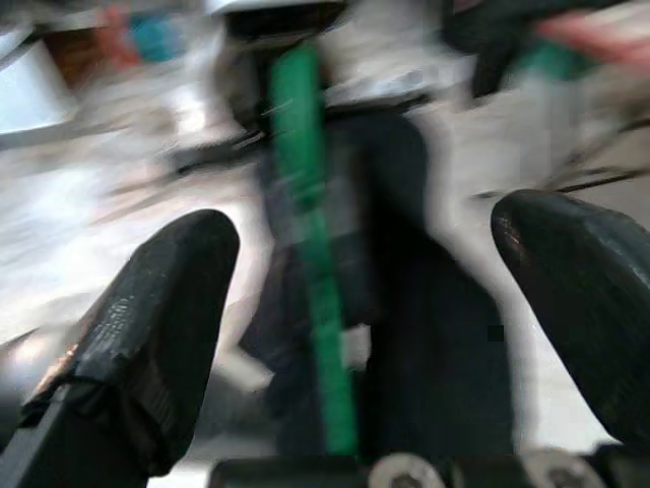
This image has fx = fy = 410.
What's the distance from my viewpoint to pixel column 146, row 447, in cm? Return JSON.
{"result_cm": 6.6}
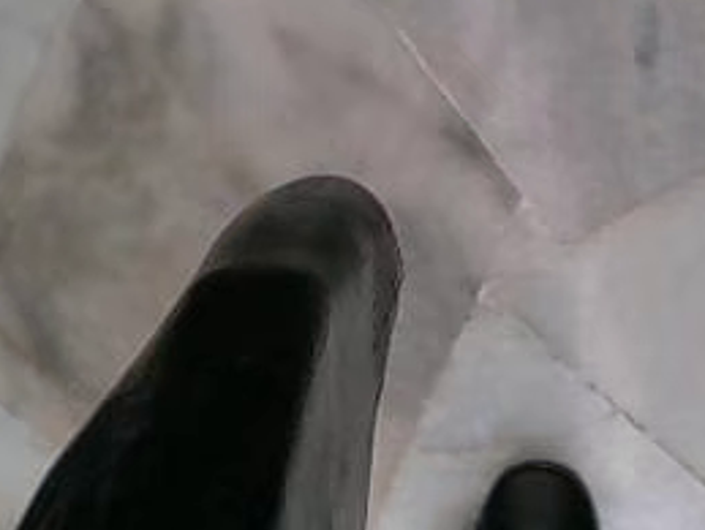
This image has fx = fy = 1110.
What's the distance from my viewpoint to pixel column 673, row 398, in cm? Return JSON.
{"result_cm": 65.0}
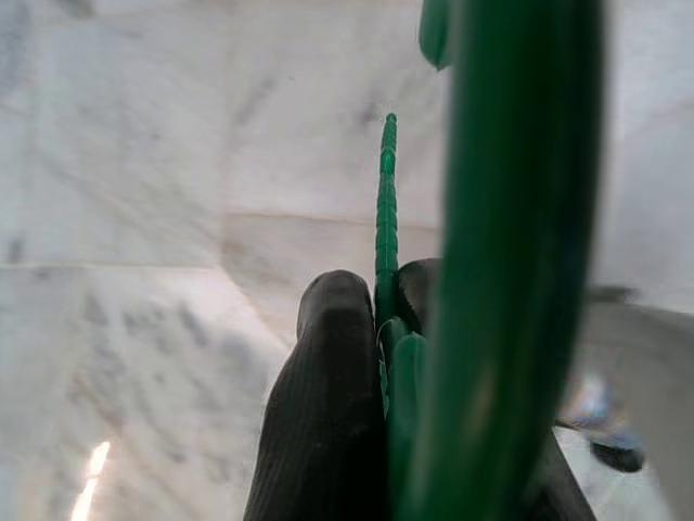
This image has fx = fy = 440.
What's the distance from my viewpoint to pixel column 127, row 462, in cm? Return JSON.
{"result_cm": 76.4}
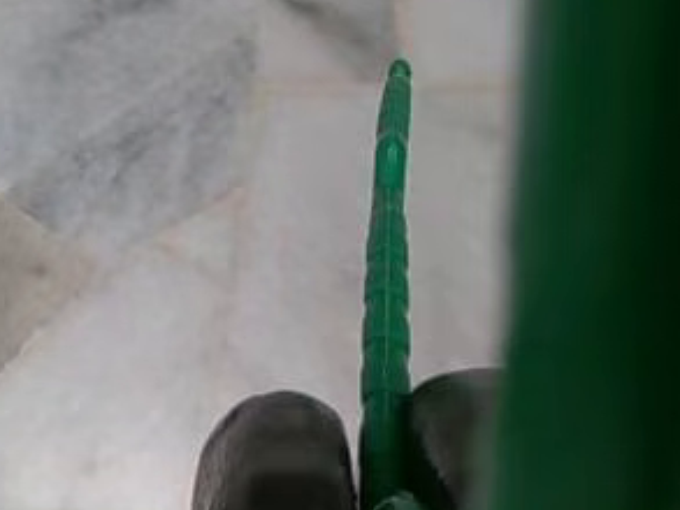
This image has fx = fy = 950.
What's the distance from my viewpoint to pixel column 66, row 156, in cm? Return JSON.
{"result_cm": 70.2}
